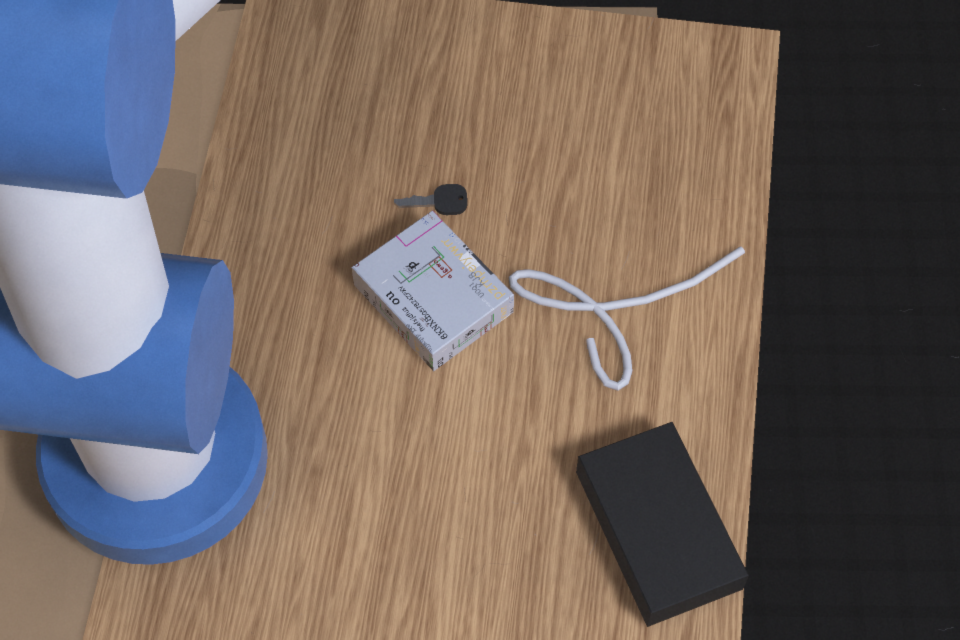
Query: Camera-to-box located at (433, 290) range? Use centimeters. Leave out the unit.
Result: 110.8
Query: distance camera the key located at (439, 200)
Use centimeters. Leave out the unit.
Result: 116.7
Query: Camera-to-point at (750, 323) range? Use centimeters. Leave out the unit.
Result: 112.6
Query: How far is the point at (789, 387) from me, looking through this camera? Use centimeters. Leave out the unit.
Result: 198.0
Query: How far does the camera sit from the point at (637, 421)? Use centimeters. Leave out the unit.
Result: 109.1
